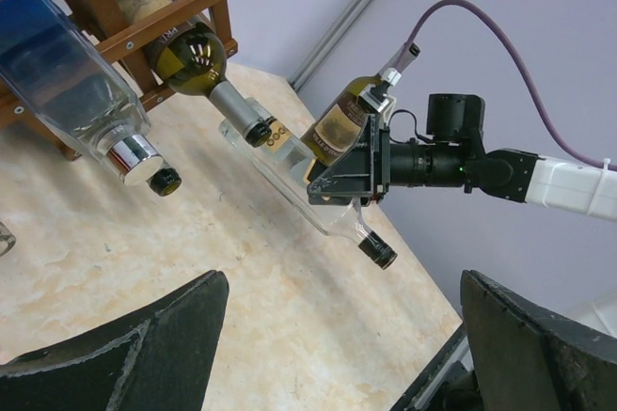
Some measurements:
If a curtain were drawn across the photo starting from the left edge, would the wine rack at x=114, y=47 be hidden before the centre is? yes
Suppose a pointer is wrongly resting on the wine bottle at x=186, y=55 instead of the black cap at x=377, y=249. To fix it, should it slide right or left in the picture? right
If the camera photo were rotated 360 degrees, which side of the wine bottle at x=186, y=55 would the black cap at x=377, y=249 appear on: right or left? right
